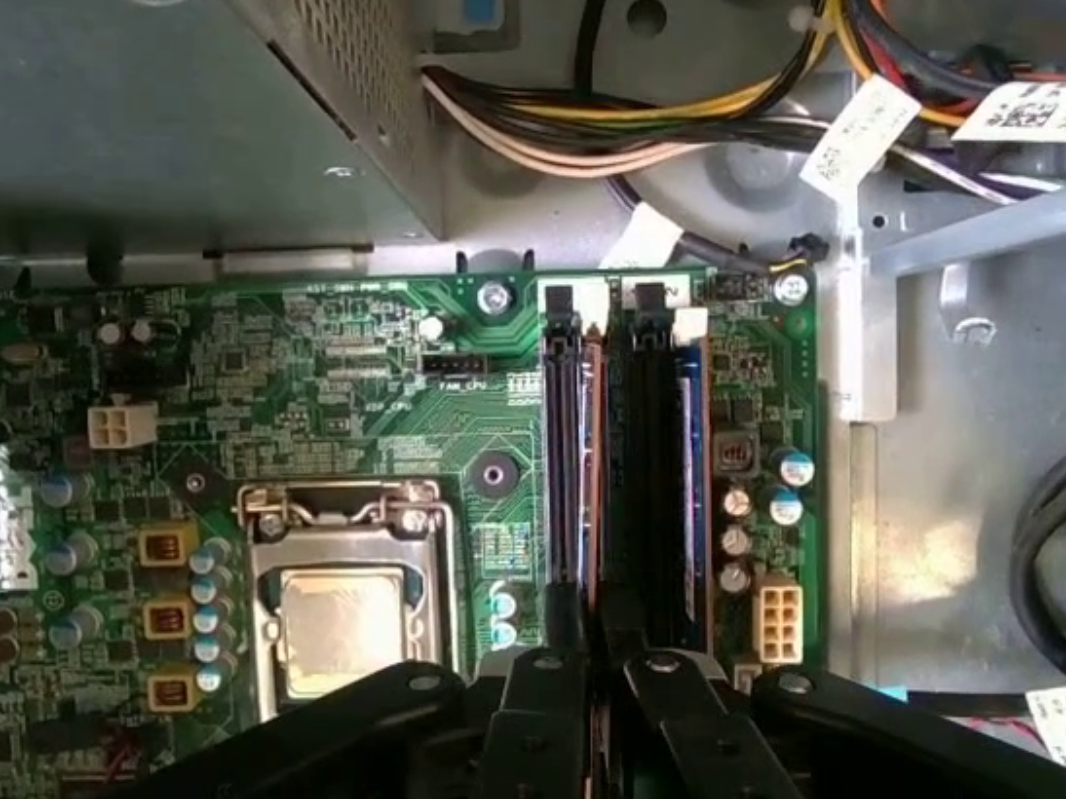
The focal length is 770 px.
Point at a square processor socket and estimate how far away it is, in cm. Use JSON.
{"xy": [342, 616], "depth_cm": 18.9}
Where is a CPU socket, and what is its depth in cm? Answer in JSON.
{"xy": [349, 558], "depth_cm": 18.8}
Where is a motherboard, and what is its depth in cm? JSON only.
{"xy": [199, 505], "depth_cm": 19.2}
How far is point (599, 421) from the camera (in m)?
0.160
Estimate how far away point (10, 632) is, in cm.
19.5
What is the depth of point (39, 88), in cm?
8.1
